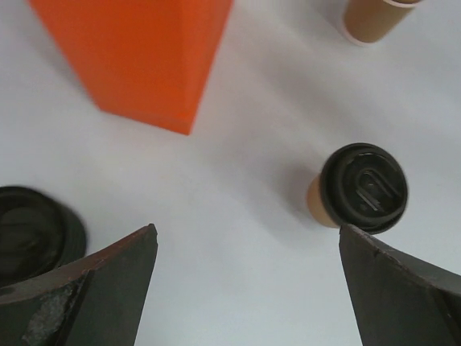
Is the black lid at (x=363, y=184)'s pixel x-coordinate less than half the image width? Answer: No
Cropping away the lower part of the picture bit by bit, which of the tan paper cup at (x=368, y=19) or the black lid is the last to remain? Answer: The tan paper cup
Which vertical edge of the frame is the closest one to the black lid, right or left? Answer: Right
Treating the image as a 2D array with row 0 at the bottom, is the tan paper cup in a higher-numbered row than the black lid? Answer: Yes
